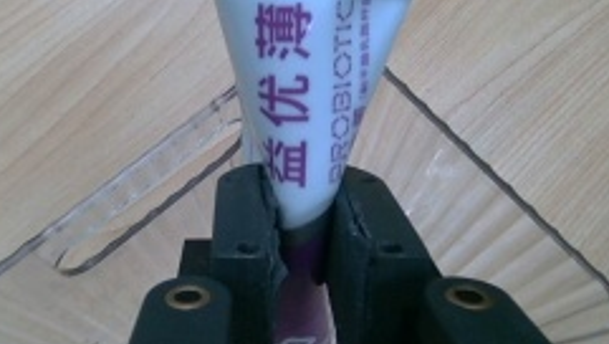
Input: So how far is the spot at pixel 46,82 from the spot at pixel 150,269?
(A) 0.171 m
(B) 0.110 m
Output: B
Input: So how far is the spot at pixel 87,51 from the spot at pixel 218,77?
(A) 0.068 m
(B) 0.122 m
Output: A
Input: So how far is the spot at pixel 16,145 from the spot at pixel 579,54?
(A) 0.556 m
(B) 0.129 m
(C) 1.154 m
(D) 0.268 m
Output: D
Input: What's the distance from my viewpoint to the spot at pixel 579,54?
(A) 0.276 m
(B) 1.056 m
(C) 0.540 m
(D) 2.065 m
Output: A
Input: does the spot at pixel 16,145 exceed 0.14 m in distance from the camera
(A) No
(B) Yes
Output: B
